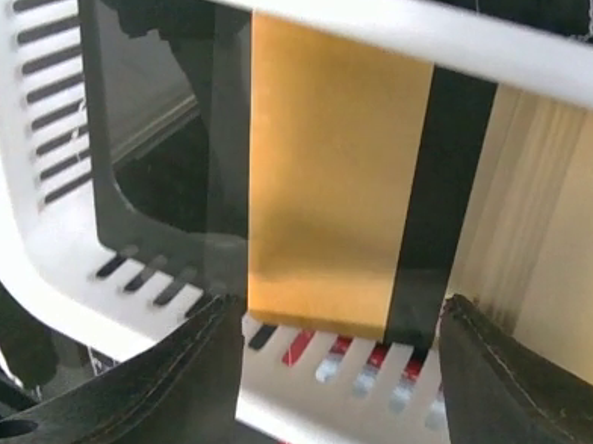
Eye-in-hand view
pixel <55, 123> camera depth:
17 cm.
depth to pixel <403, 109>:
13 cm.
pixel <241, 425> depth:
24 cm.
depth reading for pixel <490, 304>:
13 cm.
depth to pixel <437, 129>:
13 cm.
